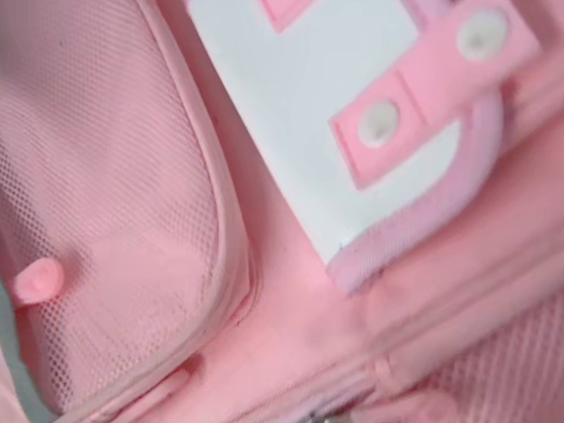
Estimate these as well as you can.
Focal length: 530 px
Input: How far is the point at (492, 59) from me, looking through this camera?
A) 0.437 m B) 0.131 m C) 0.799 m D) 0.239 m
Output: B) 0.131 m
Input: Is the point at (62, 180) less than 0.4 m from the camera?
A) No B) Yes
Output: B) Yes
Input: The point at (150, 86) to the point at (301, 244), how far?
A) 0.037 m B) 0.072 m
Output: B) 0.072 m
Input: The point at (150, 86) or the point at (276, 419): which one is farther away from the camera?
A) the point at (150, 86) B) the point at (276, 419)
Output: A) the point at (150, 86)
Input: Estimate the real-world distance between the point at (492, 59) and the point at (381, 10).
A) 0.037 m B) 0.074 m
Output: A) 0.037 m
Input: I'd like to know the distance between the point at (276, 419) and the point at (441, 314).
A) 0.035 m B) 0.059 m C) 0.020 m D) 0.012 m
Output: B) 0.059 m
